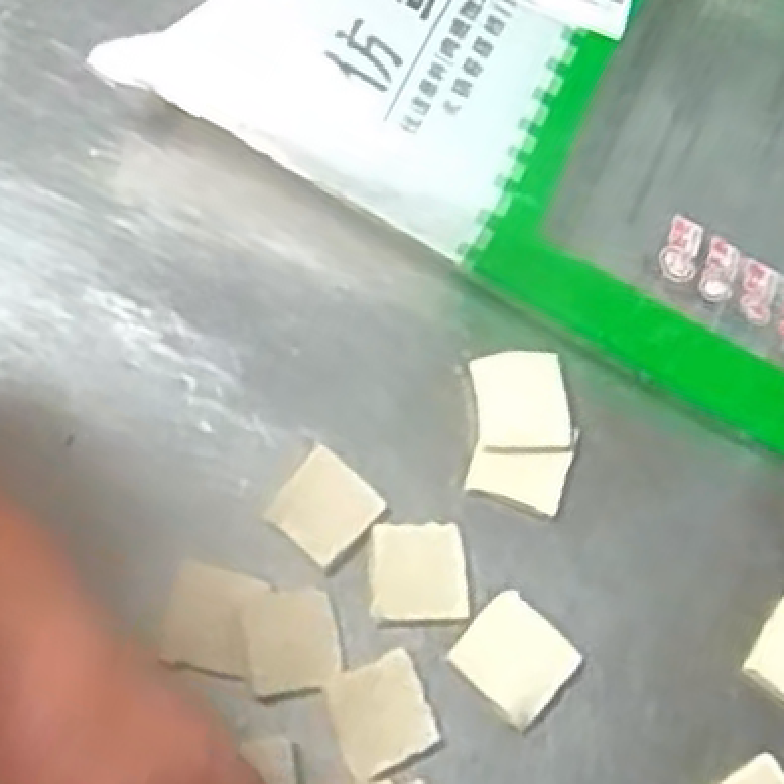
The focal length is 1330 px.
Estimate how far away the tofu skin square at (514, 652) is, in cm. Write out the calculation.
Endpoints: (473, 616), (557, 699)
Physical span: about 5.1 cm
Span in pixels = sqrt((557 - 473)^2 + (699 - 616)^2) = 118 px
Distance = focal length * physical span / span in pixels = 1330 * 5.1 / 118 = 57.5 cm
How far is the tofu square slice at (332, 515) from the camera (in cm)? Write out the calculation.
Endpoints: (287, 476), (361, 541)
Physical span: about 4.5 cm
Span in pixels = sqrt((361 - 287)^2 + (541 - 476)^2) = 98 px
Distance = focal length * physical span / span in pixels = 1330 * 4.5 / 98 = 61.1 cm
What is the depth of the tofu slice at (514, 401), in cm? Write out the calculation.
Endpoints: (472, 401), (569, 401)
Physical span: about 4.5 cm
Span in pixels = 569 - 472 = 97 px
Distance = focal length * physical span / span in pixels = 1330 * 4.5 / 97 = 61.7 cm
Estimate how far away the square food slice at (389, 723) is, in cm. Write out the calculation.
Endpoints: (357, 667), (402, 768)
Physical span: about 4.7 cm
Span in pixels = sqrt((402 - 357)^2 + (768 - 667)^2) = 111 px
Distance = focal length * physical span / span in pixels = 1330 * 4.7 / 111 = 56.3 cm
